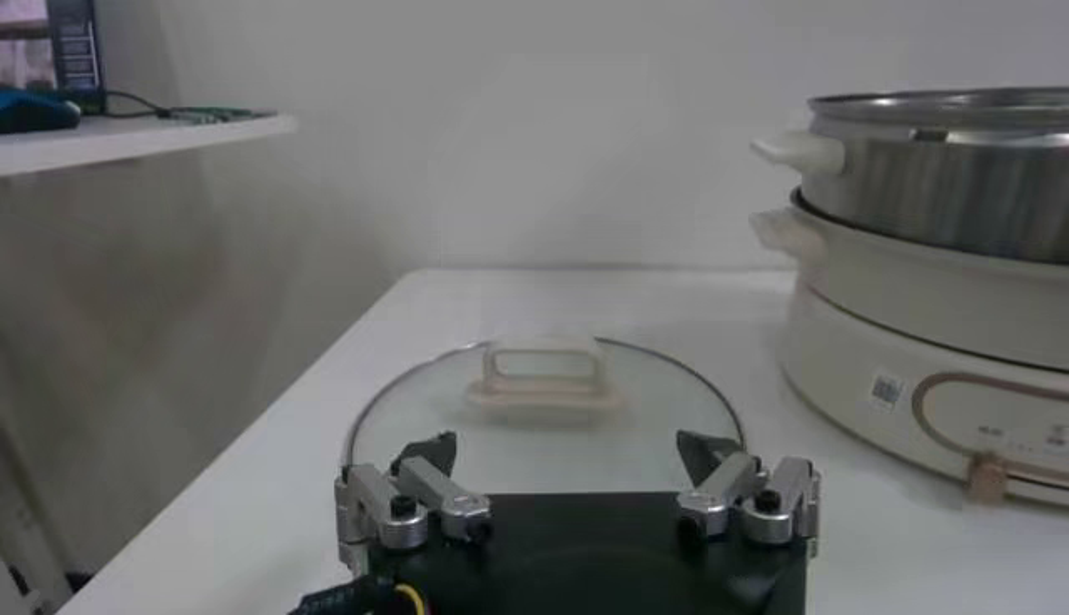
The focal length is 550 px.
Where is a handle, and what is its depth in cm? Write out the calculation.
Location: (814, 154)
Opposite edges: (757, 152), (844, 152)
Apparent size = 844 − 757 = 87 px
Physical size ≈ 5.5 cm
Distance from the camera = focal length × physical size / apparent size = 550 × 5.5 / 87 = 34.8 cm
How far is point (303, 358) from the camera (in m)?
0.86
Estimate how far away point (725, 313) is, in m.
0.60
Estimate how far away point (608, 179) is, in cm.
70.6
